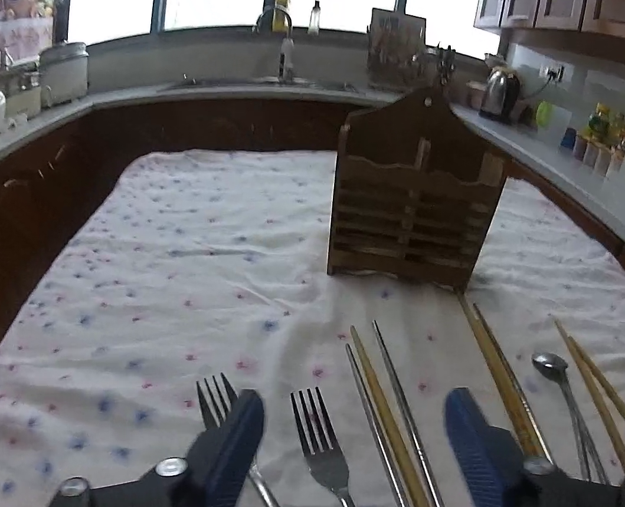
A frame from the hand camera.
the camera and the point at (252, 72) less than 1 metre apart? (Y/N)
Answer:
N
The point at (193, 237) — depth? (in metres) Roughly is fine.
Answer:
Depth: 0.41 metres.
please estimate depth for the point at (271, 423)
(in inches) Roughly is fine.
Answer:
Looks like 9 inches.
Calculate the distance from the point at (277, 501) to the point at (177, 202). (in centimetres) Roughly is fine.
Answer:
It comes to 42 centimetres.
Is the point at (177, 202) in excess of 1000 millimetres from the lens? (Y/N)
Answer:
N
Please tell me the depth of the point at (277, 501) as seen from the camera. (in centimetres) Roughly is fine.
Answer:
Roughly 17 centimetres from the viewpoint.
